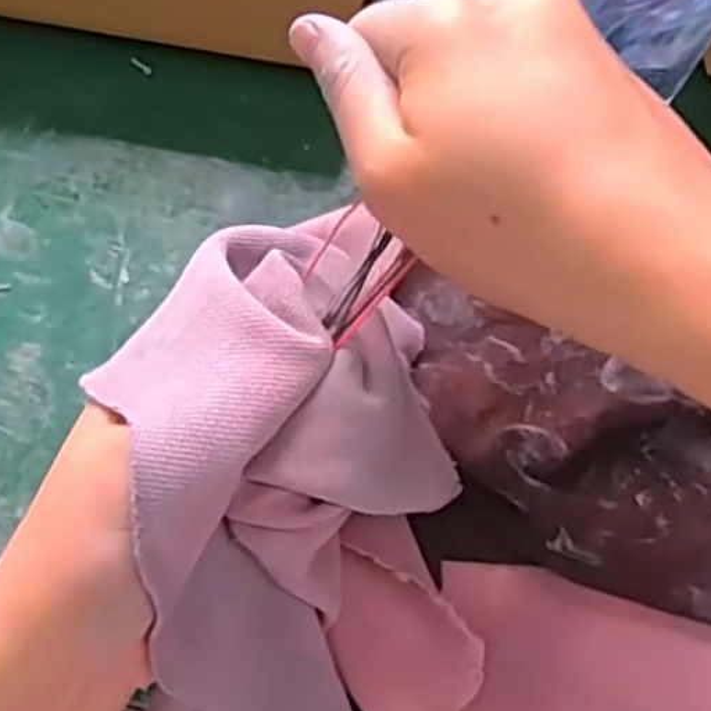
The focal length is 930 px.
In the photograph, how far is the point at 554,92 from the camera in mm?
197

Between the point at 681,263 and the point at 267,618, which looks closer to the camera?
the point at 681,263

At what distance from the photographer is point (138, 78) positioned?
35.6 centimetres

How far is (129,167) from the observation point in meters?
0.34

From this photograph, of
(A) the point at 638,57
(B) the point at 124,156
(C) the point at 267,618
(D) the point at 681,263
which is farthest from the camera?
(B) the point at 124,156

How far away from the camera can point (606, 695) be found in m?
0.29

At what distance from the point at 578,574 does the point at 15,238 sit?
0.732 ft

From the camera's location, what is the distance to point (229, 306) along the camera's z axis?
22.6cm

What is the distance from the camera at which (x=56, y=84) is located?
0.35 meters

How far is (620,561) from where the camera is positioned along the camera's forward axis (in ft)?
0.98

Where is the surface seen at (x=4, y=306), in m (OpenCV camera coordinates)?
(-0.125, -0.018, 0.319)

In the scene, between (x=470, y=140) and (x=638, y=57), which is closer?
(x=470, y=140)

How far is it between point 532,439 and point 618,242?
12.6 centimetres

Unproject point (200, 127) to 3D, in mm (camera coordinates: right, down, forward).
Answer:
(-60, -88, 349)

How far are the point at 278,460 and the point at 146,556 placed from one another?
39 mm

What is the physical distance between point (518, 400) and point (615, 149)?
13.5cm

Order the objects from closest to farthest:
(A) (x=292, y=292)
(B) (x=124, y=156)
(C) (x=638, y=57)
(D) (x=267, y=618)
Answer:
(A) (x=292, y=292), (D) (x=267, y=618), (C) (x=638, y=57), (B) (x=124, y=156)

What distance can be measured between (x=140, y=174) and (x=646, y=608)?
227mm

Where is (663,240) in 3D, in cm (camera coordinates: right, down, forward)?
(6.1, -2.4, 19.2)

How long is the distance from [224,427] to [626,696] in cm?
15.8

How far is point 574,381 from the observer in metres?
0.32

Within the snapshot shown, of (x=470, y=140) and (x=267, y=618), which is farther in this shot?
(x=267, y=618)

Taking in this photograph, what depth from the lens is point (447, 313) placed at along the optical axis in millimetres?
330
